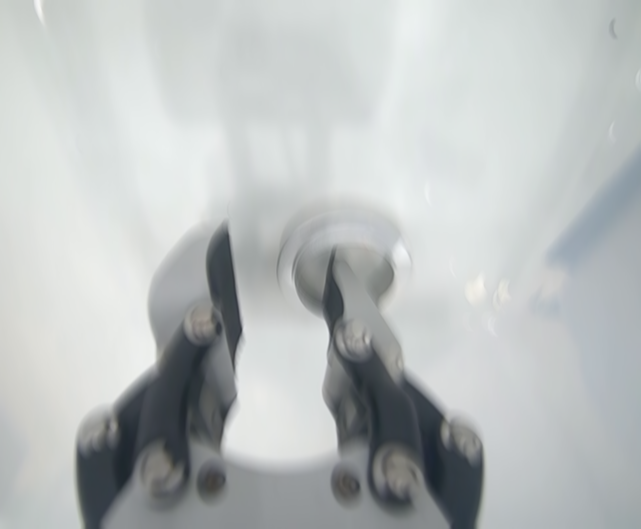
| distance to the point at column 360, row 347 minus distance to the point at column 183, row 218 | -2.5 centimetres |
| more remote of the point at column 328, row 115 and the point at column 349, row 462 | The point at column 328, row 115 |
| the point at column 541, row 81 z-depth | 9.2 centimetres |
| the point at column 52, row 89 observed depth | 8.6 centimetres |
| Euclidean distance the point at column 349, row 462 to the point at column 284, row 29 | 10.6 centimetres |
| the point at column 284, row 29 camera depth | 8.2 centimetres |
